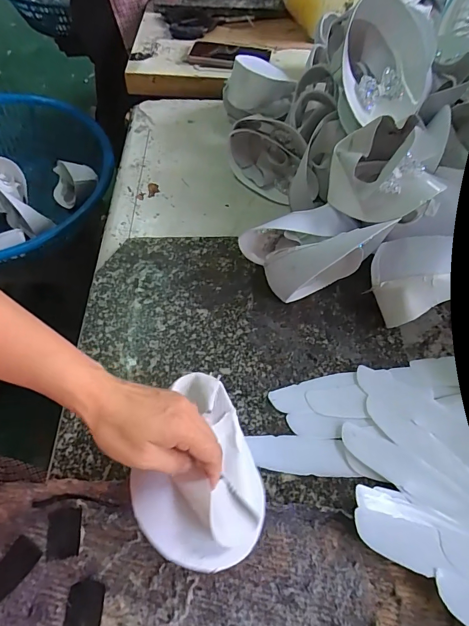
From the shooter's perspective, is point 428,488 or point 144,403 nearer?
point 144,403

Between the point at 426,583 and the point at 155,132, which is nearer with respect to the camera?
the point at 426,583

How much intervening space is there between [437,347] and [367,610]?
299 mm

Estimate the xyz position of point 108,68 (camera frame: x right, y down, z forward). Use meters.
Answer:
(-0.399, -0.770, 1.230)

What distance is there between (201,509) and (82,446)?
0.16 m

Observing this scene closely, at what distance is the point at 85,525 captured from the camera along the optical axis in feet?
1.14

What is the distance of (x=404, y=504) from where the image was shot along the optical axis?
35.2 centimetres

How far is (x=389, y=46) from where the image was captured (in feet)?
1.72

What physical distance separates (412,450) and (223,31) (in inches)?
36.57

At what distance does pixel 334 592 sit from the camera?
12.75 inches

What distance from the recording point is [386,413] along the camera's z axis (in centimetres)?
41.1

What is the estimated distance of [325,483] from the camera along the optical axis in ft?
1.24

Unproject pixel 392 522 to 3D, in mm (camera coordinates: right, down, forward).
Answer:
(137, 182, 339)

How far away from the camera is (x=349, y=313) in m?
0.48

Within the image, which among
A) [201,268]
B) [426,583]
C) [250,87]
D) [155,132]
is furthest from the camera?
[155,132]

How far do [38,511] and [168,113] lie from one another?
693 millimetres

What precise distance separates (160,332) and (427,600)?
358 mm

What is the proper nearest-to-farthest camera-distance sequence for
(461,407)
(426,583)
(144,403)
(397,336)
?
(144,403) < (426,583) < (461,407) < (397,336)

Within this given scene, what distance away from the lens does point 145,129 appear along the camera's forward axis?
718 mm

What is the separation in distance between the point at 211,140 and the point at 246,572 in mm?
644

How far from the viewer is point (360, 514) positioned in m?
0.34

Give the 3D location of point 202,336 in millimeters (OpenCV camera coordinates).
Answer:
(-38, 28, 463)

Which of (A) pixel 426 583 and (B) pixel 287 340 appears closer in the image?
(A) pixel 426 583
